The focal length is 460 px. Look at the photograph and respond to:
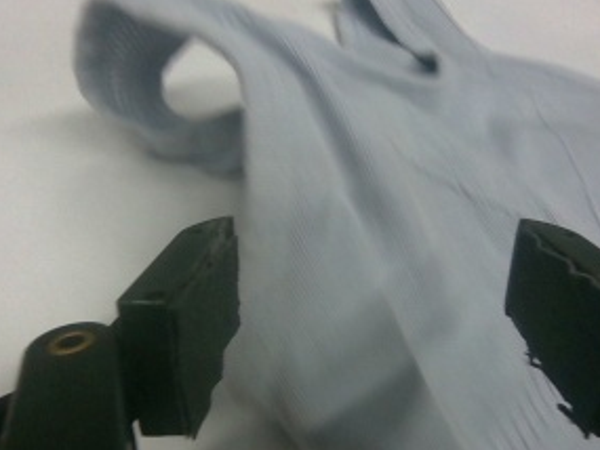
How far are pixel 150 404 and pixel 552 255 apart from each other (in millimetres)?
74

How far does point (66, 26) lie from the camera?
0.803ft

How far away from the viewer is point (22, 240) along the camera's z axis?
0.572 ft

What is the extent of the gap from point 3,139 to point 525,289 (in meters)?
0.206

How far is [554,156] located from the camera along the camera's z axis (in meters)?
0.248

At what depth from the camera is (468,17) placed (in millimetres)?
324

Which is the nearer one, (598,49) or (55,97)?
(55,97)

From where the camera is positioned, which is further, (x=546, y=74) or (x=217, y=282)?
(x=546, y=74)

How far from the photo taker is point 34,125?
0.205m

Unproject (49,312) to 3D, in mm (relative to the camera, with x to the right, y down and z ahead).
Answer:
(-85, 30, 161)

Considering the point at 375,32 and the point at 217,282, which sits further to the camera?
the point at 375,32

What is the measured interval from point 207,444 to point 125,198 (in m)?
0.102

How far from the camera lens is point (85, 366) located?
63mm

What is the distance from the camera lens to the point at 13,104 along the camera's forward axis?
0.688 feet

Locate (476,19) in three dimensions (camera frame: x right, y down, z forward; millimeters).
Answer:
(129, -149, 325)

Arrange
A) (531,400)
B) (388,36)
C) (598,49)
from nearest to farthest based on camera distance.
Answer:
(531,400) → (388,36) → (598,49)

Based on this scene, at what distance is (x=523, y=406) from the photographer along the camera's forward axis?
0.164m

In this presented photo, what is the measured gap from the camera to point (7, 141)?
0.649ft

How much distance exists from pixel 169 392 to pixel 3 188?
15.5 cm

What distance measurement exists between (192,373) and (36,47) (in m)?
0.222

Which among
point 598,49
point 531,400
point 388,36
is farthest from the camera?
point 598,49

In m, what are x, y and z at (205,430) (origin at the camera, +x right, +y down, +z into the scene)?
(-0.030, 0.066, 0.147)

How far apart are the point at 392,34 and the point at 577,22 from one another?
19.0 cm
